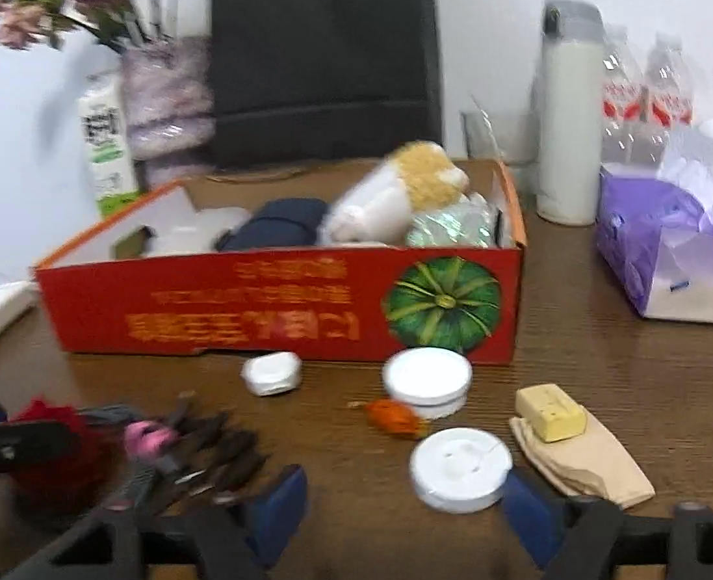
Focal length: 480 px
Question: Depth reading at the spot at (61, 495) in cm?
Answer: about 17.6 centimetres

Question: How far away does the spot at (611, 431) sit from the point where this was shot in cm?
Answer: about 19.6 centimetres

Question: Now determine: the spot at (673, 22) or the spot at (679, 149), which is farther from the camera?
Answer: the spot at (673, 22)

